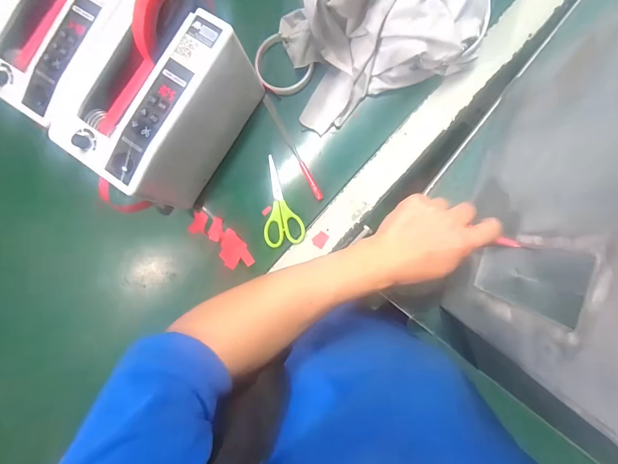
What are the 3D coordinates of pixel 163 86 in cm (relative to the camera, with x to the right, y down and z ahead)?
(-15.4, -15.3, 32.5)

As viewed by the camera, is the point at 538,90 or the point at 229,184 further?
the point at 229,184

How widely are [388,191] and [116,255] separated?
4.354 ft

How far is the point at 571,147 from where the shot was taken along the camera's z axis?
0.267 m

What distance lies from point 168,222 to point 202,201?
107.4 cm

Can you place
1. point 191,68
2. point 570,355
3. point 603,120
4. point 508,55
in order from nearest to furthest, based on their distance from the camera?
point 570,355, point 603,120, point 191,68, point 508,55

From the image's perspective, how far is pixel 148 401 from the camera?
188 millimetres

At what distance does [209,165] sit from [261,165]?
0.073m

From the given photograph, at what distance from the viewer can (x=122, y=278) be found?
1.391 metres

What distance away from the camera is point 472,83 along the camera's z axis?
427 millimetres

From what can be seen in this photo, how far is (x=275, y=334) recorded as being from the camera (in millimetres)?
256

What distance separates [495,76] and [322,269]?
0.364 m

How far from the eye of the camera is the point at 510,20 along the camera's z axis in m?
0.421

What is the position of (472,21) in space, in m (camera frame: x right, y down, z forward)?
(0.184, -0.241, 0.370)

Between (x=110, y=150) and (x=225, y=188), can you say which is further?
(x=225, y=188)

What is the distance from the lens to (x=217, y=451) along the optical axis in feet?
0.660

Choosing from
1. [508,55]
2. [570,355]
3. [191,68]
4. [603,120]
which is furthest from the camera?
[508,55]

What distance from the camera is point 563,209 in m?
0.260

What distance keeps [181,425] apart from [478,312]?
0.948 ft

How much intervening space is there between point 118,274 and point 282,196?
48.91 inches

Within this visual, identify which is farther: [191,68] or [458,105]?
[458,105]

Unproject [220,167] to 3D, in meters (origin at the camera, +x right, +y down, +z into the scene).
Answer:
(-0.132, -0.096, 0.465)

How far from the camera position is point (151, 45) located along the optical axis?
0.326 metres
